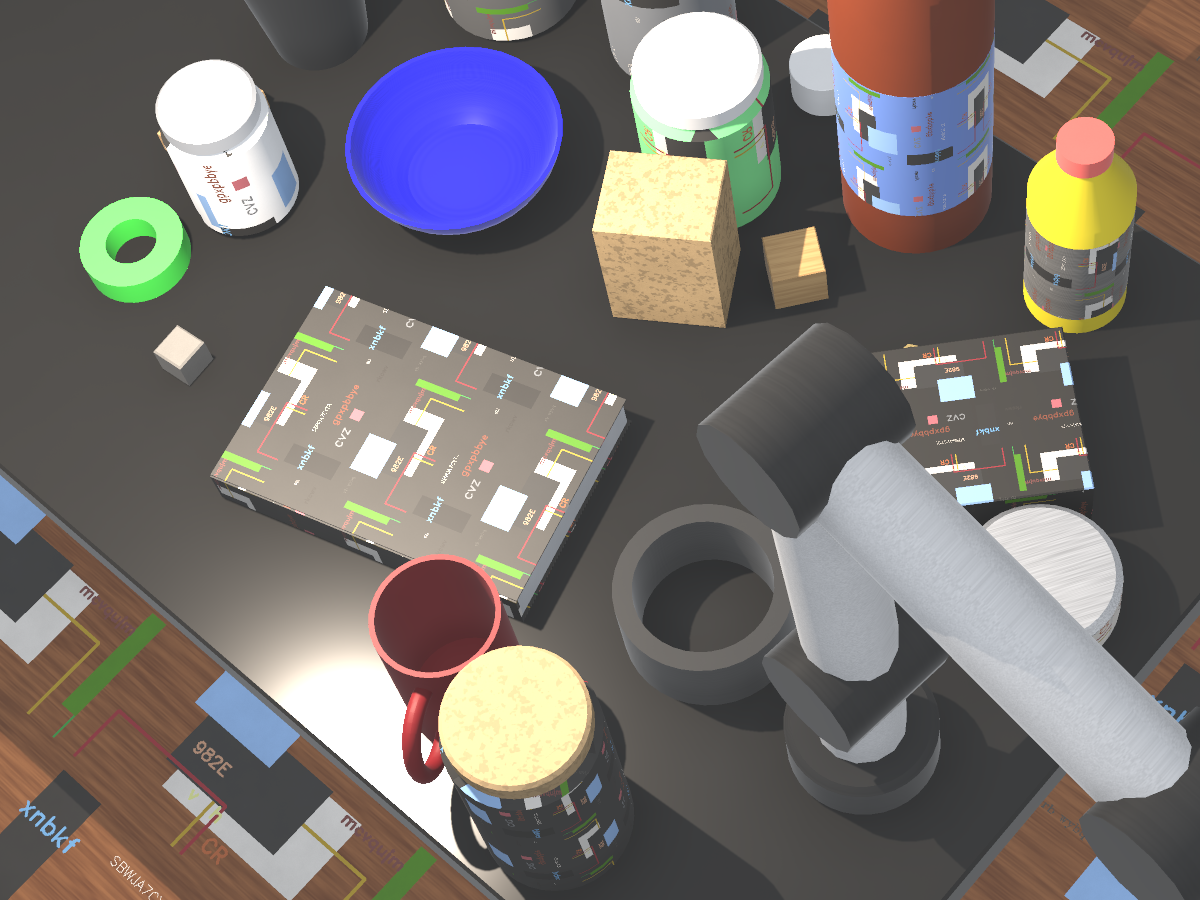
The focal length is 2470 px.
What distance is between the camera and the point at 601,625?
1.357 metres

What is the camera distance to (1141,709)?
1.004m

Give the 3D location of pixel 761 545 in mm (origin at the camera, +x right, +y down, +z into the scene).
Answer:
(86, 51, 1314)

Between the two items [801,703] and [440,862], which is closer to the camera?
[801,703]

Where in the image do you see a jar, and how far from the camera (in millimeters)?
(536, 767), 1162 millimeters

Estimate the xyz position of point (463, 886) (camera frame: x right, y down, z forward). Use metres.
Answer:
(-0.114, 0.364, 2.058)

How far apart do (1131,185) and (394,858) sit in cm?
101.2

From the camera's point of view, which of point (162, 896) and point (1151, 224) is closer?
point (162, 896)

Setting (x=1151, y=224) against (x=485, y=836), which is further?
(x=1151, y=224)

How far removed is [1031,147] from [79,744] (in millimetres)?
1033

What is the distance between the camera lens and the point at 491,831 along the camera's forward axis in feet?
4.001

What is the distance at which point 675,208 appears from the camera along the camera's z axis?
136.5cm

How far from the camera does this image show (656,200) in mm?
1369

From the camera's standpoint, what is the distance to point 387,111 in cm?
150.8

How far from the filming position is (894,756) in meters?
1.263

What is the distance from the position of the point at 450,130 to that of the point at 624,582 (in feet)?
1.163

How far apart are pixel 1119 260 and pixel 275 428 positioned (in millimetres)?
483

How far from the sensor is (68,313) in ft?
4.923
